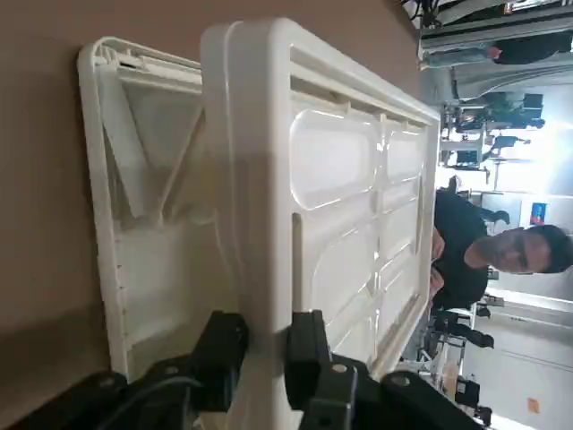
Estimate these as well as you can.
### Depth estimate for the spot at pixel <395, 20>, please. Measure in mm. No need to be exact. Digits only.
710

### How much distance separates the camera from the spot at pixel <456, 246>? Measure in mm. No need to be exact. Digits only.
1441

### camera distance: the spot at pixel <534, 159> less than the spot at pixel <20, 53>?
No.

### Judge whether the spot at pixel <72, 133> lies more than 100 millimeters away from the camera.
Yes.

### Please report the distance between the lens and the spot at pixel <443, 251>. Measure in mm. No need to be exact. Digits only.
1458

